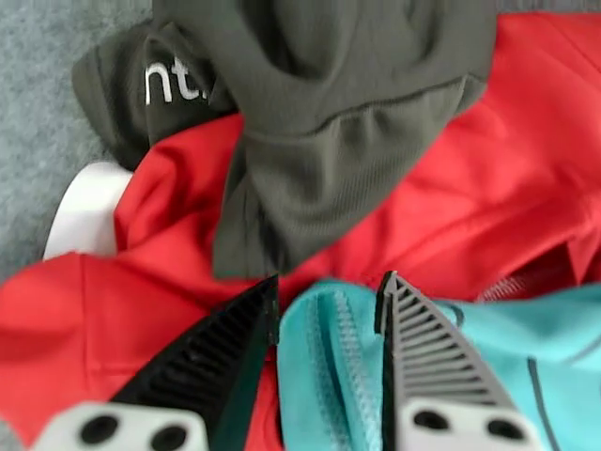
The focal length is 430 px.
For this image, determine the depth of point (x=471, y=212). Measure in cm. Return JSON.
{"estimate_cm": 16.7}
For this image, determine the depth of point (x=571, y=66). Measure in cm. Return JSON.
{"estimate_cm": 16.4}
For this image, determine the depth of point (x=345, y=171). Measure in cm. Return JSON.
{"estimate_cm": 14.5}
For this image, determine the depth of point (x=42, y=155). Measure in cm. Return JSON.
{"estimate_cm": 17.4}
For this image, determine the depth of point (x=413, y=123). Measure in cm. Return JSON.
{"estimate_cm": 14.6}
